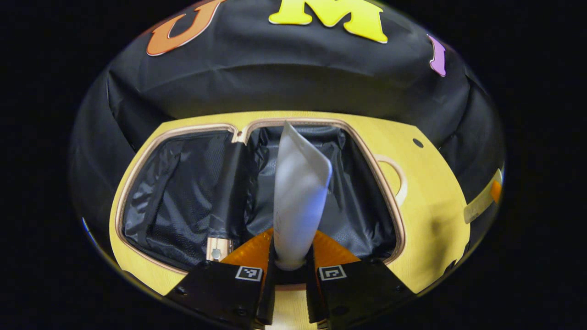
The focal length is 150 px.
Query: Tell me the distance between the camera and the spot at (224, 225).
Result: 13.1 centimetres
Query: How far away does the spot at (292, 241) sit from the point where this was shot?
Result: 8.9 centimetres
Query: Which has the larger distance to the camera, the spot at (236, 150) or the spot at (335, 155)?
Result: the spot at (335, 155)
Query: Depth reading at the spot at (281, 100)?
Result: 39.1 centimetres
